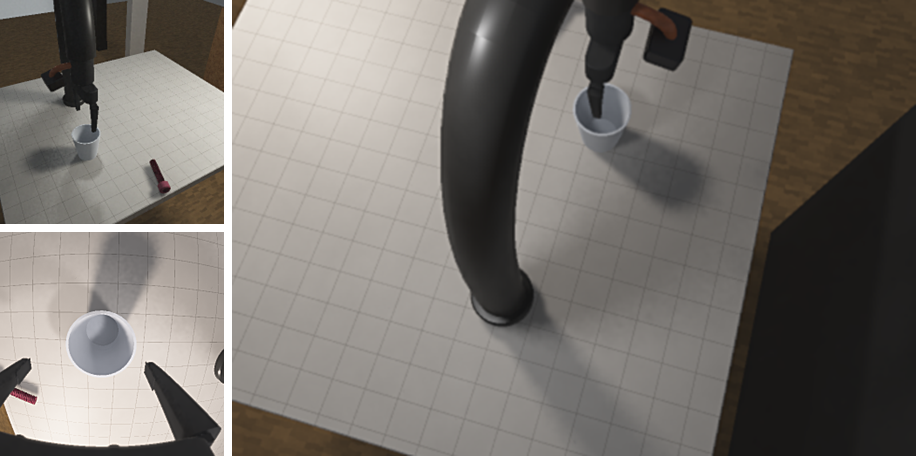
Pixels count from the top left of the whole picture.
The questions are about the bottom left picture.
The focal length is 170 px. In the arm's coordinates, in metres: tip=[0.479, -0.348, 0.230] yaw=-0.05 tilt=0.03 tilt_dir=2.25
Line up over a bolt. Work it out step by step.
Bolt: at (23, 396)
Where the gripper would land: (96, 328)
Error right in the image ≈ -0.143 m
Error up in the image ≈ -0.141 m
Image right, in the arm's axes = (cos(yaw), sin(yaw)) = (cos(-0.05), sin(-0.05)) = (0.999, -0.050)
Image up, in the arm's axes = (-sin(yaw), cos(yaw)) = (0.050, 0.999)
Move = error right × image right + error up × image up = -0.143 × (0.999, -0.050) + (-0.141) × (0.050, 0.999) = (-0.150, -0.134) m
New position = tip + move = (0.479, -0.348) + (-0.150, -0.134) = (0.329, -0.482) m
Length of the move = √((-0.150)² + (-0.134)²) = 0.201 m
Lined up before the move (within 0.02 m)? 0.201 ≥ 0.02, so no
